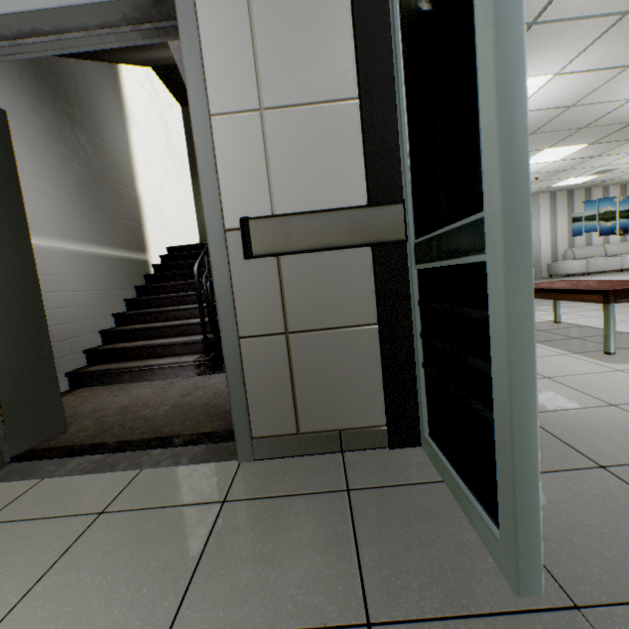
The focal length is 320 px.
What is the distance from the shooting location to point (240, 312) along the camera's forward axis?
1.50m

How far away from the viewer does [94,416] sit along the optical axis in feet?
7.88

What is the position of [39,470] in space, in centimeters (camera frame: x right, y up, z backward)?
(-146, -82, -167)

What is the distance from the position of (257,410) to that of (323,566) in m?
0.74

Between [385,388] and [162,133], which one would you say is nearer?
[385,388]

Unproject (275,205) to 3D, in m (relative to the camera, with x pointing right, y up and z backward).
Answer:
(-0.18, 0.50, -1.44)

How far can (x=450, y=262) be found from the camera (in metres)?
1.03

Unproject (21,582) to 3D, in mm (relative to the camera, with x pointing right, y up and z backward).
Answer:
(-917, -838, -988)

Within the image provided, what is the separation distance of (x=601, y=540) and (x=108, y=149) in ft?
19.2

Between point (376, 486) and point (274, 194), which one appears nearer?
point (376, 486)

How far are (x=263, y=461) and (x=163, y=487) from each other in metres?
0.45

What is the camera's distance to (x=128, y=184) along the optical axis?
4.78 m

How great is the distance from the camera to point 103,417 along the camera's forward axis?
7.75ft

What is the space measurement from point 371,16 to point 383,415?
1.75 metres

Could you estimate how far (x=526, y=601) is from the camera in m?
0.78

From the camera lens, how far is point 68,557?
3.51ft

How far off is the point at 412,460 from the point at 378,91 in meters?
1.62

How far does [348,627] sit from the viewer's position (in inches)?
30.1

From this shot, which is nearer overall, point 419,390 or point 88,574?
point 88,574

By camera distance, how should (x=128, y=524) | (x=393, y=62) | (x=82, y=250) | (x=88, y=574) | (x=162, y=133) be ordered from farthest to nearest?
1. (x=162, y=133)
2. (x=82, y=250)
3. (x=393, y=62)
4. (x=128, y=524)
5. (x=88, y=574)

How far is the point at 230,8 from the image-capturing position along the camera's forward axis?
4.47ft

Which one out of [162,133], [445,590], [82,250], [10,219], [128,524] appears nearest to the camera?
[445,590]

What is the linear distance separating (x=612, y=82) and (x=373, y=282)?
244 inches
